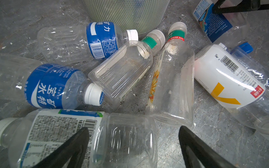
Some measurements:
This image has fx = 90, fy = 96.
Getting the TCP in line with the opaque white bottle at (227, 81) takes 15.5 cm right and 1.5 cm up.
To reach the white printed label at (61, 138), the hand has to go left.
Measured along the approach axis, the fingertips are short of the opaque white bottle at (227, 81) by 7.4 cm.
